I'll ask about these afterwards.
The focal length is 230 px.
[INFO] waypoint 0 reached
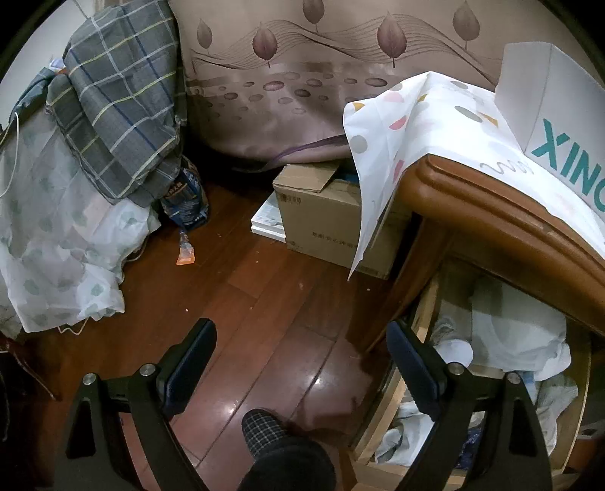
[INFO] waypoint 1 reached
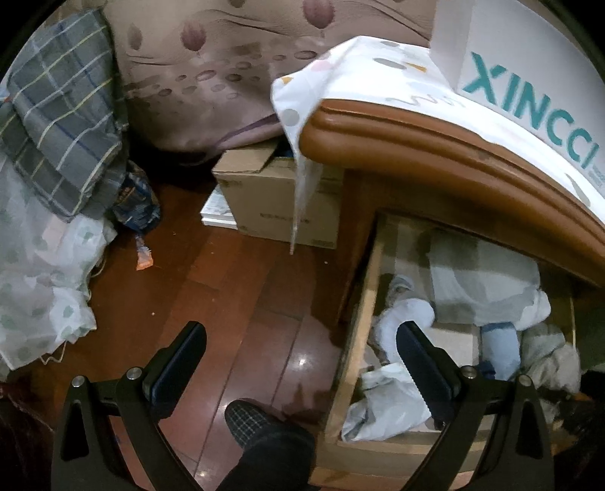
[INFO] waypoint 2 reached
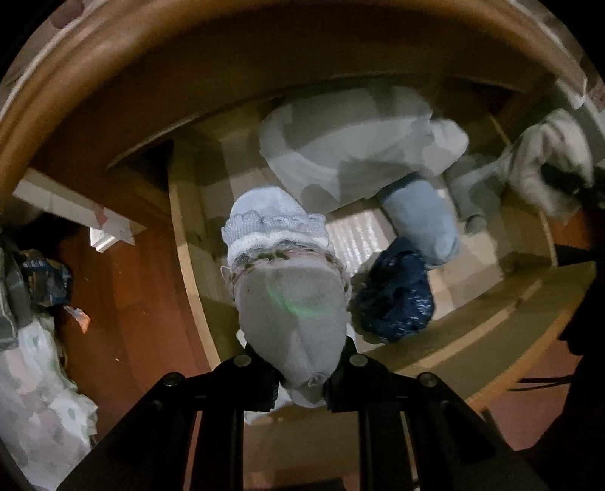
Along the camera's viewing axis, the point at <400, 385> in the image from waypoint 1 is 18 cm out.
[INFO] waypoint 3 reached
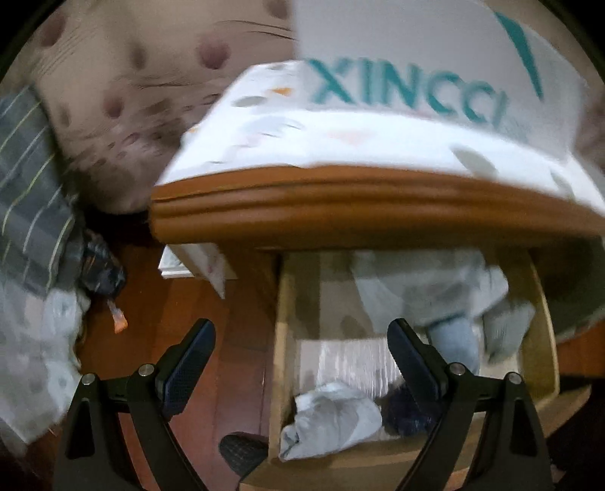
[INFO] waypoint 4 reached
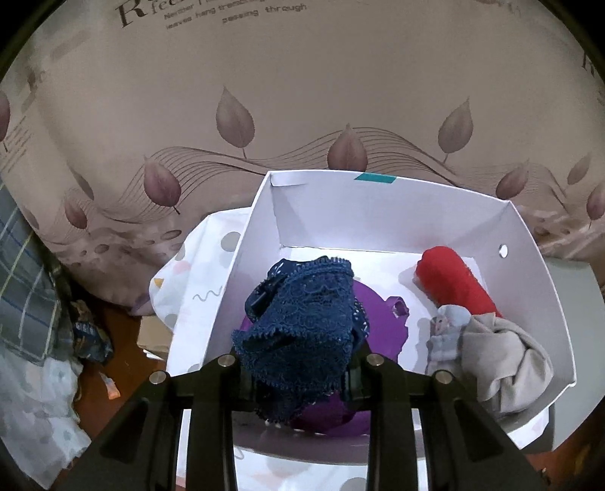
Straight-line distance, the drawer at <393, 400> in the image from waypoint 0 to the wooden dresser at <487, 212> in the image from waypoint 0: 17 cm.
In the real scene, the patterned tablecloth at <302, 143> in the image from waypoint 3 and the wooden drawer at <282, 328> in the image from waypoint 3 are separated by 17 cm, point to point.
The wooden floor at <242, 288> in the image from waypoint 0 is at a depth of 63 cm.
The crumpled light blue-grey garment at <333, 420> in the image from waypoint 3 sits 17 cm from the camera.
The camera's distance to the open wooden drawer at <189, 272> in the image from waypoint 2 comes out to 15 cm.
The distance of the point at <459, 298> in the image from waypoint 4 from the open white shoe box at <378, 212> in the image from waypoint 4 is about 13 cm.
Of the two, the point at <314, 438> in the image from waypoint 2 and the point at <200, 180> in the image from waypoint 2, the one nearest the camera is the point at <314, 438> in the image from waypoint 2.
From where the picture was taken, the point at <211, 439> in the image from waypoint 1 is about 39 cm away.
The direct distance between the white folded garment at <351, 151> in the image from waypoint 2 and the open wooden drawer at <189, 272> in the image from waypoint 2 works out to 17 cm.
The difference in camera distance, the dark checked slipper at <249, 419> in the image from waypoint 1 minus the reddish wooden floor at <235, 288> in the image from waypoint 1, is -22 cm.
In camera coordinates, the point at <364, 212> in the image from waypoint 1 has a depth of 18 cm.
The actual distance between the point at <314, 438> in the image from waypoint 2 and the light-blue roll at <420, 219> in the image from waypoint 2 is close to 19 cm.
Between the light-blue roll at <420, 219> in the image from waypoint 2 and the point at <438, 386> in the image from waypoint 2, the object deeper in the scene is the light-blue roll at <420, 219> in the image from waypoint 2.
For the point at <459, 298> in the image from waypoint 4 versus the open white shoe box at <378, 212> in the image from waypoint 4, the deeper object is the open white shoe box at <378, 212> in the image from waypoint 4.
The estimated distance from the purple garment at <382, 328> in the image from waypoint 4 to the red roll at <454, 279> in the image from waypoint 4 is 11 cm.
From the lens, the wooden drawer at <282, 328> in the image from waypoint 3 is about 22 cm away.
